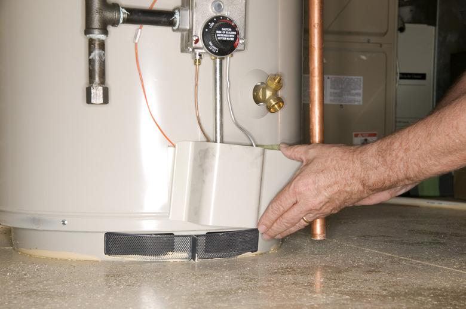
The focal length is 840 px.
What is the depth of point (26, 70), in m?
1.419
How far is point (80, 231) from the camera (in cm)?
140.7
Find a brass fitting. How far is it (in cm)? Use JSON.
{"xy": [269, 93], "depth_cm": 143.5}
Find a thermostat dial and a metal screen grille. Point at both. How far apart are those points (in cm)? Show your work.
Thermostat dial: at (220, 36), depth: about 136.8 cm
Metal screen grille: at (180, 246), depth: about 141.4 cm
Gap in the image plane: about 35.3 cm
Depth gap = 141.4 - 136.8 = 4.6 cm
Straight-line distance = sqrt(gap in the image plane^2 + depth gap^2) = sqrt(35.3^2 + 4.6^2) = 35.6 cm
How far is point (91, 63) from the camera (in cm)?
135.4
